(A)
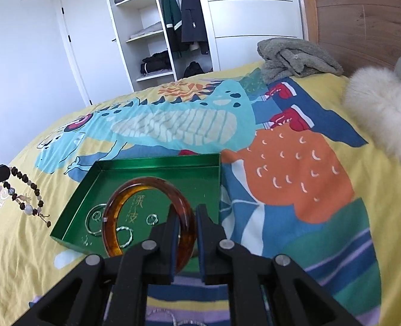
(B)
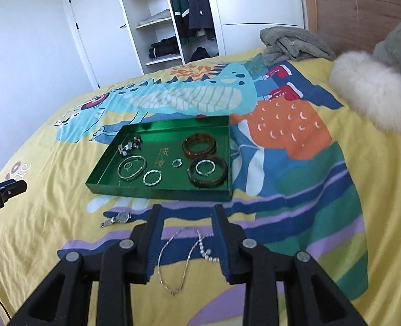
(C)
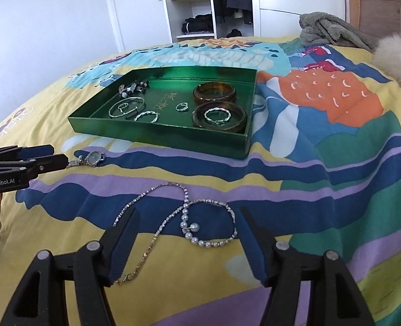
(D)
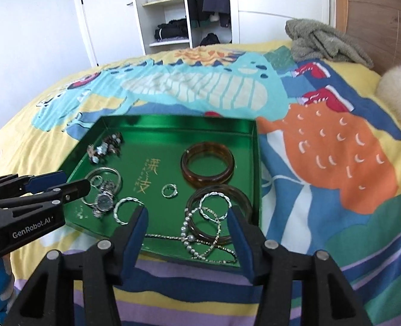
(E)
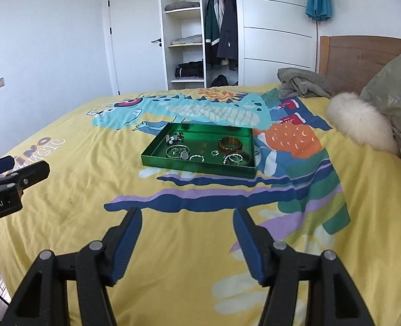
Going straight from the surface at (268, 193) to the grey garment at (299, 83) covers 0.666 m.
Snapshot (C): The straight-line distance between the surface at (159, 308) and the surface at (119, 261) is 0.066 m.
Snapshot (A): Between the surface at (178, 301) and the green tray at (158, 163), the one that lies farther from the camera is the green tray at (158, 163).
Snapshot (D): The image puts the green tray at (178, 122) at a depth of 0.310 m.
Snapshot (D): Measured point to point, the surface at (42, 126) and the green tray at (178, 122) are 0.453 m apart.
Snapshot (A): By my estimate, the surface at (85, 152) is 0.503 m from the camera.
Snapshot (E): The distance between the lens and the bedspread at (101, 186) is 0.425 m.
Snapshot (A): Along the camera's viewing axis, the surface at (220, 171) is 0.320 m out.
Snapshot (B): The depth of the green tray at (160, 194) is 0.316 m.
